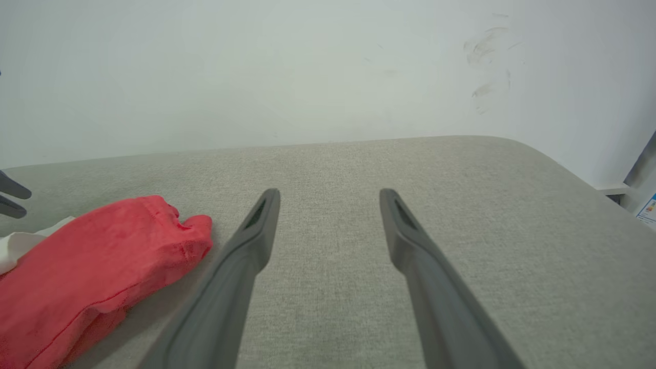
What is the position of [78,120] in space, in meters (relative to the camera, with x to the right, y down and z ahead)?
(-0.613, -0.152, 0.588)

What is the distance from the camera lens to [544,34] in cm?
49.3

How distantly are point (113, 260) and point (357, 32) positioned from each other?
526 millimetres

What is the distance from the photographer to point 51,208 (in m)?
0.288

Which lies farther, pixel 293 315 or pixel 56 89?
pixel 56 89

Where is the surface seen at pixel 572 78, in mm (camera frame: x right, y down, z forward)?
(555, -235, 538)

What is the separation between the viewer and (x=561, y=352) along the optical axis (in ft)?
0.472

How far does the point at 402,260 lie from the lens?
0.277 feet

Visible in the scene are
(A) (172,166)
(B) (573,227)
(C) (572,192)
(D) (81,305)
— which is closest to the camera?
(D) (81,305)

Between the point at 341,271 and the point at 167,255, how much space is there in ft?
0.412

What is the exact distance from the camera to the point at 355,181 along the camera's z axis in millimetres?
301

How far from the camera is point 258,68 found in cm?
53.1

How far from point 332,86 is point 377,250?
0.433 metres

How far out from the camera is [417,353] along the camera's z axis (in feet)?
0.491

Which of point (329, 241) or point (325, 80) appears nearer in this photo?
point (329, 241)

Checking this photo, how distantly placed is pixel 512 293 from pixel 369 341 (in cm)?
11.2

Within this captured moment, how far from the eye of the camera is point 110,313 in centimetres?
14.8

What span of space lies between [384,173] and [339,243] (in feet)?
0.423

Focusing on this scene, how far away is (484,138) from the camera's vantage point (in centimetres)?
42.0

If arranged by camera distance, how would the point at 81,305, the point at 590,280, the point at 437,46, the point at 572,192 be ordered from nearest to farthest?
the point at 81,305
the point at 590,280
the point at 572,192
the point at 437,46

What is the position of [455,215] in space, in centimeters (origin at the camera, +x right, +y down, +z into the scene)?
(12.8, 3.4, 24.8)

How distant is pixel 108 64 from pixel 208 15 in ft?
0.850

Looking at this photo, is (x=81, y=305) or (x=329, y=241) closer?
(x=81, y=305)
